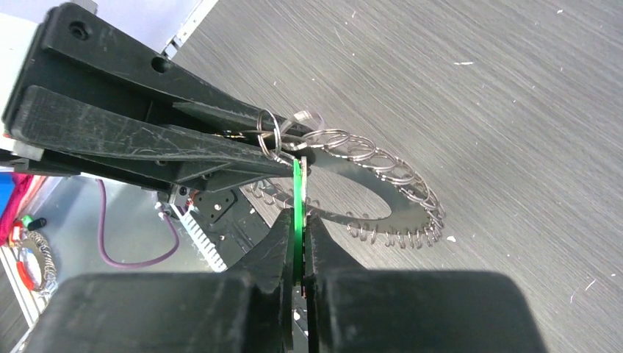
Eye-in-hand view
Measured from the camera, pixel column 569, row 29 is 0.40 meters away.
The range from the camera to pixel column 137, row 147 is 0.14 meters.
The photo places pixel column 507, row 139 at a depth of 0.41 meters.
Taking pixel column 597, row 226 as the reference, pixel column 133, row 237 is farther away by 0.25 meters.
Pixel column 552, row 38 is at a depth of 0.40 meters.
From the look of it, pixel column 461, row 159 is 0.43 meters from the camera.
